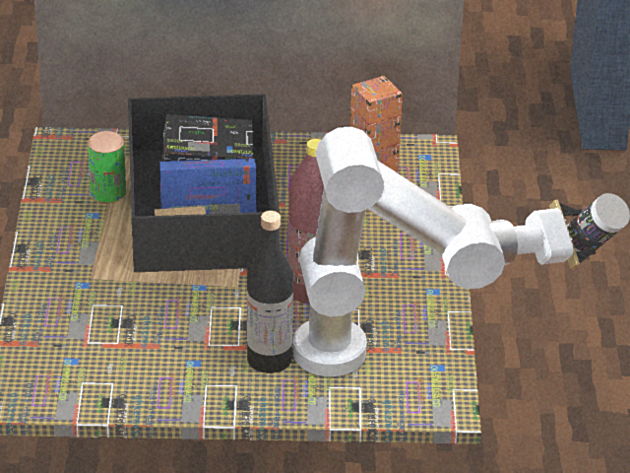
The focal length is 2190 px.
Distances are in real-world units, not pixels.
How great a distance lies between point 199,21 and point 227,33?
6.3 centimetres

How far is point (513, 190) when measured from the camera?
5323 mm

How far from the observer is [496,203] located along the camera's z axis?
17.323 ft

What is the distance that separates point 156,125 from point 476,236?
0.897 metres

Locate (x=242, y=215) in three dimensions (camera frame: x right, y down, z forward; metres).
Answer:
(-0.127, -0.037, 3.848)

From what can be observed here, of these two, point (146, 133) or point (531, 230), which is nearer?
point (531, 230)

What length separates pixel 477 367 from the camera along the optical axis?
4.796 m

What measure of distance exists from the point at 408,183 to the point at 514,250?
0.691ft

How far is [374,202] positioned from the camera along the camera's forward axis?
3491mm

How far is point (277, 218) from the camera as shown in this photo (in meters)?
3.539

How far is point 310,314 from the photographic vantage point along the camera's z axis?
3670mm

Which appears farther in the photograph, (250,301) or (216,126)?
(216,126)

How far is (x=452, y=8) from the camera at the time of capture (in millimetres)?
4304

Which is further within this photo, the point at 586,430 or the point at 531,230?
the point at 586,430

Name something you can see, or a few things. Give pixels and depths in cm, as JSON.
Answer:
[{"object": "box", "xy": [210, 185], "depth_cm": 400.3}, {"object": "can", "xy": [106, 167], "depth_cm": 401.4}]

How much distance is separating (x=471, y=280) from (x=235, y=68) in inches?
40.71

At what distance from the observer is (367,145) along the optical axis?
11.481 ft

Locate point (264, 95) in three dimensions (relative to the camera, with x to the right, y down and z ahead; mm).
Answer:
(-96, -267, 4151)
